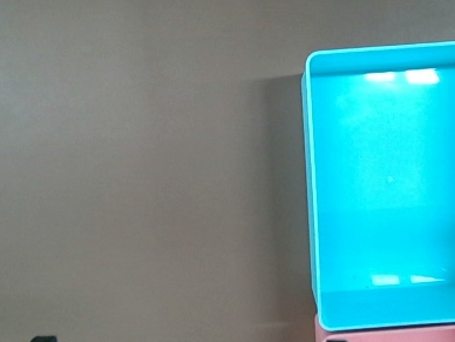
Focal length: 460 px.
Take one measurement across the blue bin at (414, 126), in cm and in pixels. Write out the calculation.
Real span ≈ 32.2 cm
Opposite edges: (412, 45), (425, 323)
Span in pixels = √((425 − 412)² + (323 − 45)²) = 278 px
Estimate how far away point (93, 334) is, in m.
0.628
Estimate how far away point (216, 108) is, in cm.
59.8
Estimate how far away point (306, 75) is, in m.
0.494
